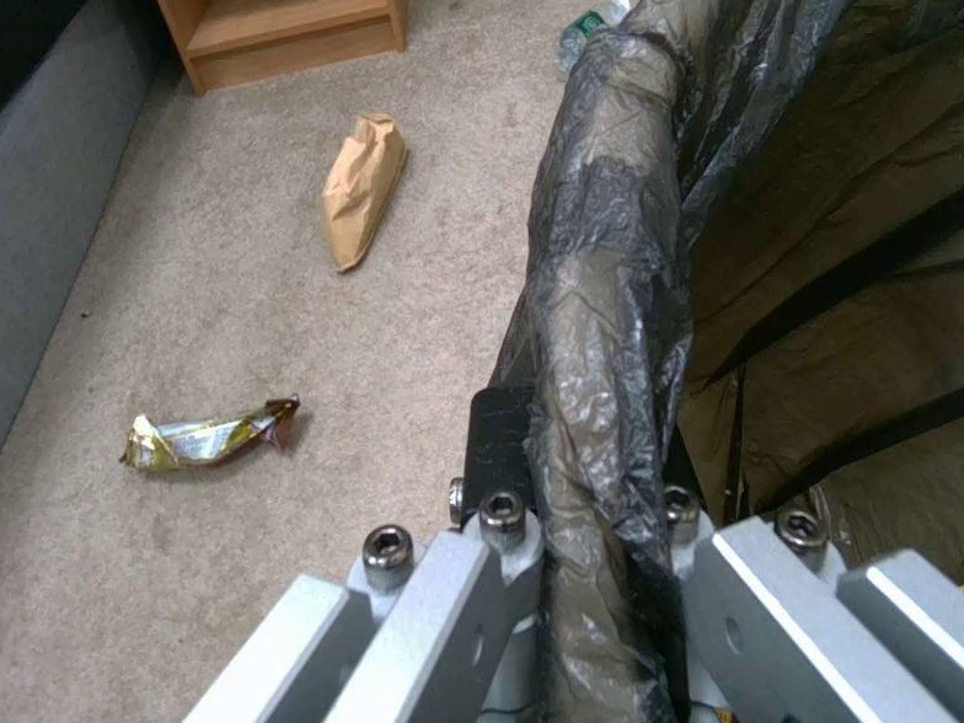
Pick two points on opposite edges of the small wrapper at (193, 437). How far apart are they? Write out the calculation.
True span ≈ 16.4 cm
Opposite edges: (125, 446), (288, 426)
Apparent span = √((288 - 125)² + (446 - 426)²) = 164 px
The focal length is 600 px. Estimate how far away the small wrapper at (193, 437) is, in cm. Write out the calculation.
Depth = focal length · true span / apparent span = 600 · 16.4 / 164 = 60.0 cm
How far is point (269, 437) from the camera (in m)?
0.623
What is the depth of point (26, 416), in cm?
69.6
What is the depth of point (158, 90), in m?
1.076
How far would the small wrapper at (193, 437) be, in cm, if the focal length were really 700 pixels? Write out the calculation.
Depth = focal length · true span / apparent span = 700 · 16.4 / 164 = 70.0 cm
